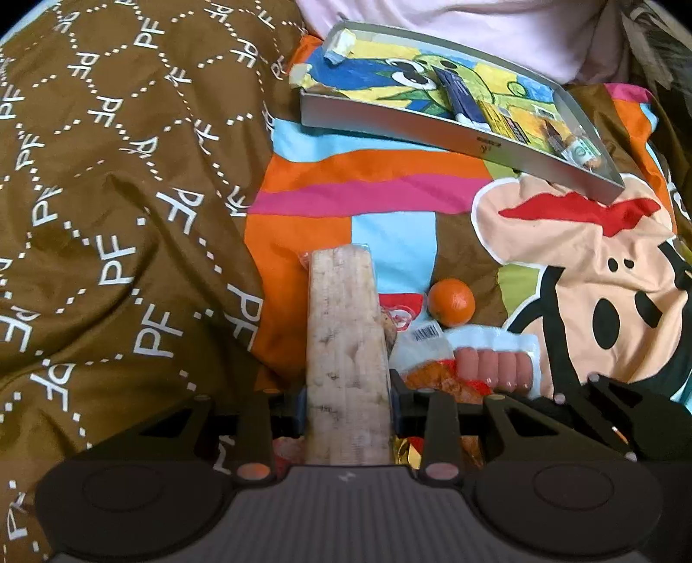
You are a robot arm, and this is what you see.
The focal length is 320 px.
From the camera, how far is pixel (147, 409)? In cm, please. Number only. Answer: 13.1
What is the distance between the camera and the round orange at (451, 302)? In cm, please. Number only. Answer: 21.4
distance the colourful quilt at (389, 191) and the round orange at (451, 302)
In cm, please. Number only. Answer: 9.6
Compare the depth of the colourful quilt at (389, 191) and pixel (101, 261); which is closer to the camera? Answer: pixel (101, 261)
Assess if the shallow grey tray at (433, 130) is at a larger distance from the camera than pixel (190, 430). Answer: yep
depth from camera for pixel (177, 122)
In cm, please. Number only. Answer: 17.5
